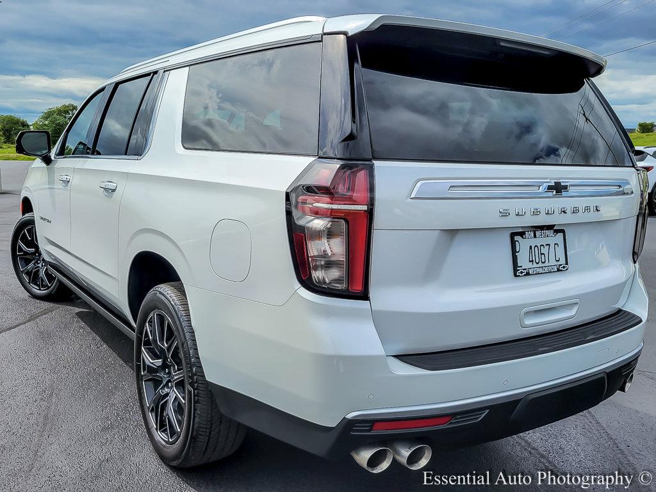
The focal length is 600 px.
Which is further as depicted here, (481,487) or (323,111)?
(481,487)

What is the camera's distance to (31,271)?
5.58 meters

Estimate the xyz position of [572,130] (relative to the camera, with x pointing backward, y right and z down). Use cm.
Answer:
(-256, 104, -49)

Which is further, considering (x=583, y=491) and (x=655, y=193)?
(x=655, y=193)

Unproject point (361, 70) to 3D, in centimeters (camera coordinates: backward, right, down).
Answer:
(-208, 12, -61)

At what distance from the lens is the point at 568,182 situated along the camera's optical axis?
7.60ft

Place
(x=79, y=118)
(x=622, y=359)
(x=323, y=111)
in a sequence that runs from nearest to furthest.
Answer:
(x=323, y=111) → (x=622, y=359) → (x=79, y=118)

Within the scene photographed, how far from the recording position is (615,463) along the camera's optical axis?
9.61 feet

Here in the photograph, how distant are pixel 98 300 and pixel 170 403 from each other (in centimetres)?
136

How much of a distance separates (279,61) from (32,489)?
2.10 meters

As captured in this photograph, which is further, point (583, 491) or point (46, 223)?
point (46, 223)

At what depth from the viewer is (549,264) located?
2.31 meters

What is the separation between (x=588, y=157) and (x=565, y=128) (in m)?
0.16

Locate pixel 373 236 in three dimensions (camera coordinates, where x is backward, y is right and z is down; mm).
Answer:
(-1920, 144, -32)

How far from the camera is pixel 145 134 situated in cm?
316

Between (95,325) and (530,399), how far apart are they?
12.2 ft

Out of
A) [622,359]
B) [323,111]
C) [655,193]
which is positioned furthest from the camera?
[655,193]

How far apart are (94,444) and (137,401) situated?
501 millimetres

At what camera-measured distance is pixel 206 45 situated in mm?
2943

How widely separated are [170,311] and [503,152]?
1.53 metres

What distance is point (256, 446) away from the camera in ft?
9.84

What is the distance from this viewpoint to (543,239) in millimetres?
2281

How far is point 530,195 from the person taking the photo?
2.19 m
